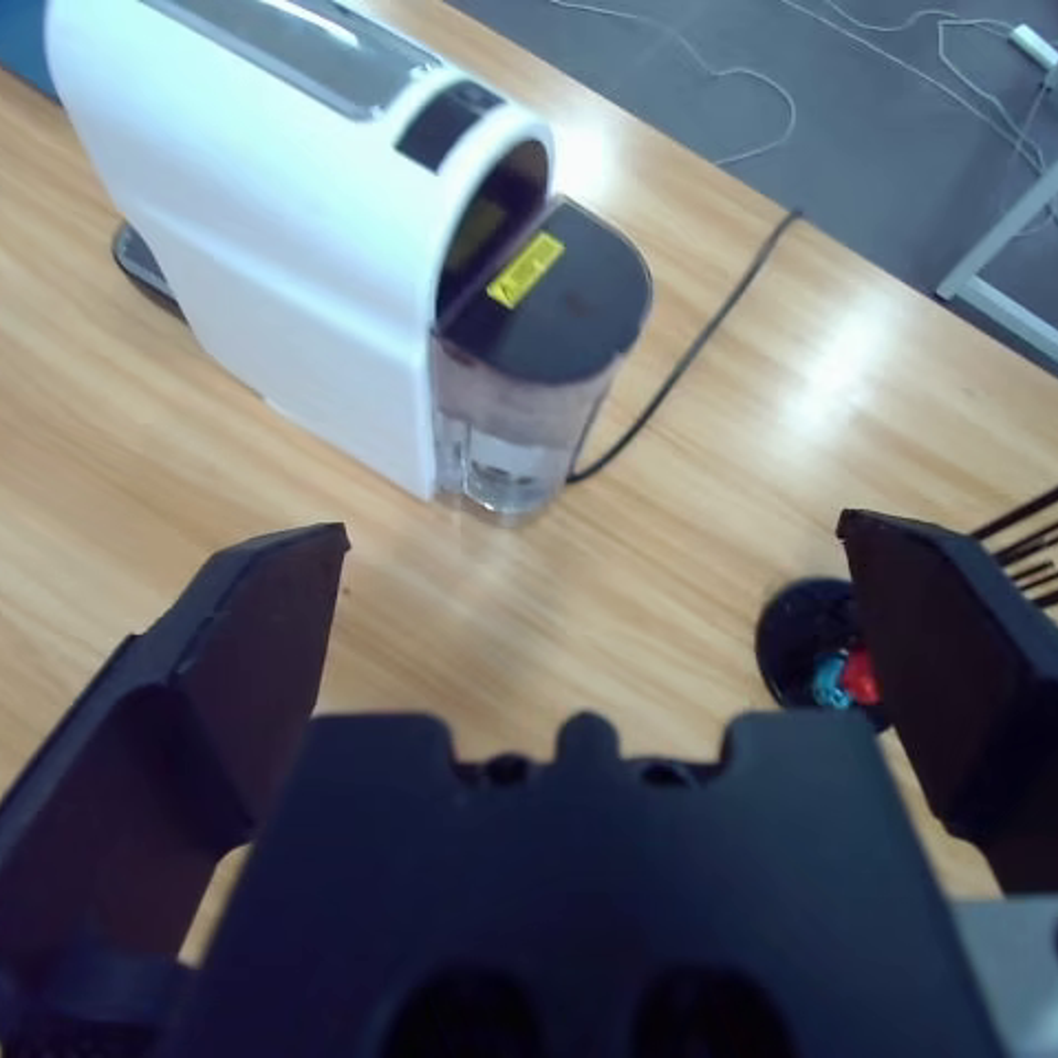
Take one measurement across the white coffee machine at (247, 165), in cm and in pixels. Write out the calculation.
Real span ≈ 26.2 cm
Edges: (47, 42), (605, 385)
Span in the image = √((605 - 47)² + (385 - 42)²) = 655 px
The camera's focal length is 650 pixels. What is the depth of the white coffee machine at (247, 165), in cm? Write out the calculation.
Distance from the camera = focal length × real span / span in the image = 650 × 26.2 / 655 = 26.0 cm
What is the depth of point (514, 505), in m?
0.393
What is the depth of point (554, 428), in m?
0.313
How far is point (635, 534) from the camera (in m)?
0.442
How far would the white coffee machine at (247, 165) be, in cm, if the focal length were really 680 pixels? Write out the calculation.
Distance from the camera = focal length × real span / span in the image = 680 × 26.2 / 655 = 27.2 cm
